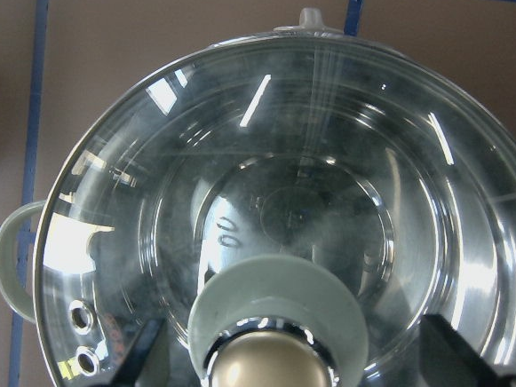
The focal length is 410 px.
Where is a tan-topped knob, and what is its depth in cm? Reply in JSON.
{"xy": [266, 358], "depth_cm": 12.8}
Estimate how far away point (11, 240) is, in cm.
22.0
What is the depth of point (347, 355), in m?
0.15
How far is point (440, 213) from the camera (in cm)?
22.8
